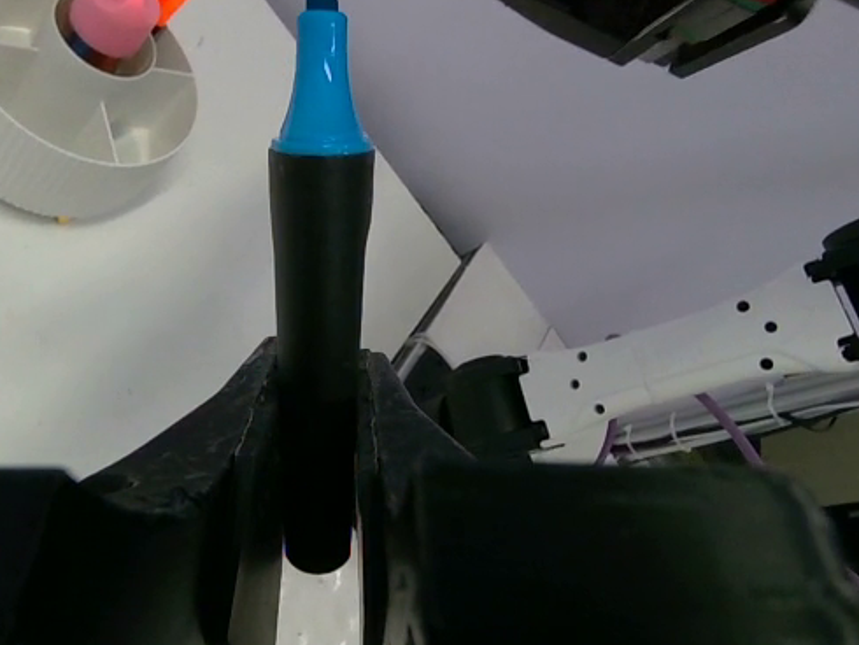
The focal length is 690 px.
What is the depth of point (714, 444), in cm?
77.2
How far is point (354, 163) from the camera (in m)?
0.105
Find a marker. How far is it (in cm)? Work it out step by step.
Location: (323, 155)
Endpoints: (276, 267), (364, 272)
Size in pixels = sqrt((364 - 276)**2 + (272 - 267)**2) = 88 px
Actual size ~ 1.4 cm
Distance = focal length * actual size / size in pixels = 690 * 1.4 / 88 = 11.0 cm
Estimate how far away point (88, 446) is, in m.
0.421
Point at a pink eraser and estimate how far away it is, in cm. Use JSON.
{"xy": [113, 14], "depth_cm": 36.7}
